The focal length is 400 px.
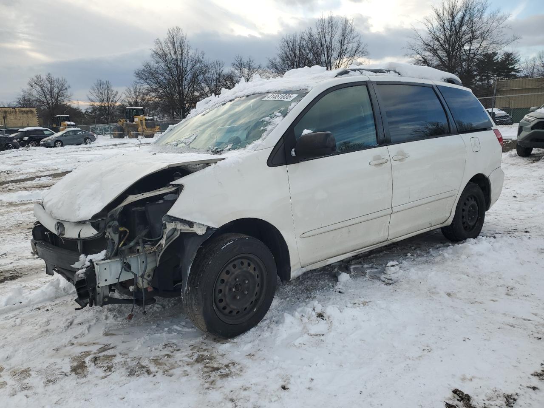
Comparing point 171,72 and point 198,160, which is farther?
point 171,72

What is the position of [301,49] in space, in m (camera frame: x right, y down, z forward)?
(3.35, -17.52, 45.47)

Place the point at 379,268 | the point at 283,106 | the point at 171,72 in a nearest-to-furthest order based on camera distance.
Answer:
the point at 283,106, the point at 379,268, the point at 171,72

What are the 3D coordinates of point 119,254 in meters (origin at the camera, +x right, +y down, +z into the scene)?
(-1.02, 0.34, 2.68)

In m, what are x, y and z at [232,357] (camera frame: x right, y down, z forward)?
(-0.27, 1.04, 2.71)

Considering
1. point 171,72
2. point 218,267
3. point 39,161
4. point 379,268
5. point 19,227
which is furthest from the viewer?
point 171,72

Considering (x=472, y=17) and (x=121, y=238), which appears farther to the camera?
(x=472, y=17)

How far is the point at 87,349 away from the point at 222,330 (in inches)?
39.4

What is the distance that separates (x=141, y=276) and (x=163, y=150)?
1.46m

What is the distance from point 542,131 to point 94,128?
46750 mm

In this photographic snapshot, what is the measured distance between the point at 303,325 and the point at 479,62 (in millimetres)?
42704

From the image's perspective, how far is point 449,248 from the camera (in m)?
4.57

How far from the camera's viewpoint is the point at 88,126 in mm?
47594

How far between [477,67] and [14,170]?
3895cm

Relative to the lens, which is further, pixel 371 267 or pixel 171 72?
pixel 171 72

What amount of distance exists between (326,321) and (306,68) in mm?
2726

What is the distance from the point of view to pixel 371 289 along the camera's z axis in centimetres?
364

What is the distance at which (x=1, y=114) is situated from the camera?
58188 mm

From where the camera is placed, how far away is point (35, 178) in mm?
13000

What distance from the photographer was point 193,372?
2.56 metres

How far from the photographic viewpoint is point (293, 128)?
3.16 metres

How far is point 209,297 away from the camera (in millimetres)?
2729

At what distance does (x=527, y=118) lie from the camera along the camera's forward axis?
10820mm
